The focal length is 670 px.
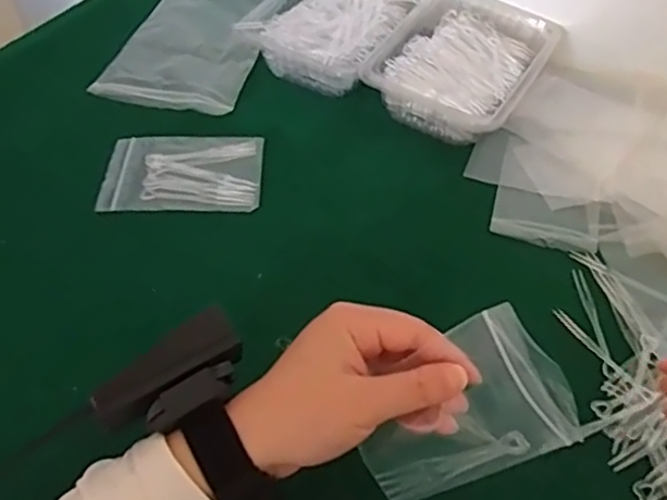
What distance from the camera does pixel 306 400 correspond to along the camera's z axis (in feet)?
1.08

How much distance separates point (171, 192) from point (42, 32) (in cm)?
25.8

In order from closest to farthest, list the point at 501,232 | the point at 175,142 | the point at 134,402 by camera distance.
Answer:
the point at 134,402
the point at 501,232
the point at 175,142

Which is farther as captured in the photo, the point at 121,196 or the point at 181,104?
the point at 181,104

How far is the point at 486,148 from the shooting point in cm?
56.6

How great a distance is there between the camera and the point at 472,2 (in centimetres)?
62.9

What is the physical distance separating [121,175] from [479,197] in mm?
283

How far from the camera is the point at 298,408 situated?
1.082 ft

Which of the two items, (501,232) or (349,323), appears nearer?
(349,323)

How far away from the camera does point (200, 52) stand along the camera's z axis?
63.9 cm

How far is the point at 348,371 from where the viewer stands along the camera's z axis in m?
0.33

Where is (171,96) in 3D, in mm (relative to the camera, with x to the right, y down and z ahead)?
(-142, -136, 592)

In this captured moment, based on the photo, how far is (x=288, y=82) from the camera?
613 millimetres

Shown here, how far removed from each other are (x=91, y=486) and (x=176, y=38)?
0.45 m

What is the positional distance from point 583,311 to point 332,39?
1.024ft

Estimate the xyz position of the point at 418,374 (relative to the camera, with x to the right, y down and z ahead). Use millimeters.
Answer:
(43, 61, 339)

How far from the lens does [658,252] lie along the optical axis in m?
0.48

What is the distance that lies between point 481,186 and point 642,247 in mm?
131

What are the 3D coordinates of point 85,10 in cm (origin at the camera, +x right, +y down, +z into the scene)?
(-25.1, -24.4, 68.2)

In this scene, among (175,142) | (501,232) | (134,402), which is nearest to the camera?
(134,402)

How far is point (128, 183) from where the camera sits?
0.53 meters

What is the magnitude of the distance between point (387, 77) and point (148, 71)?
0.23 meters

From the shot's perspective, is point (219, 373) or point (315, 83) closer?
point (219, 373)
